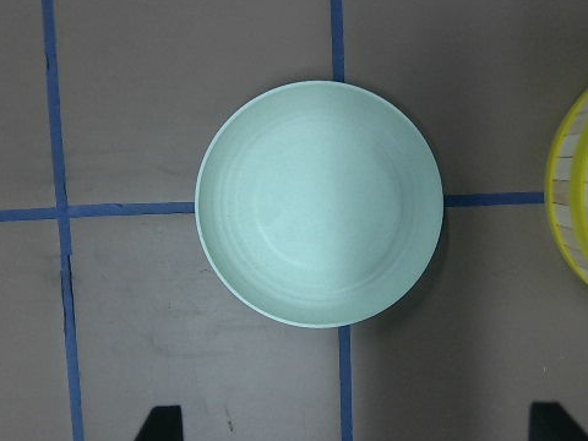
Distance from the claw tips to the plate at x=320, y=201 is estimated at three hundred twenty-six millimetres.
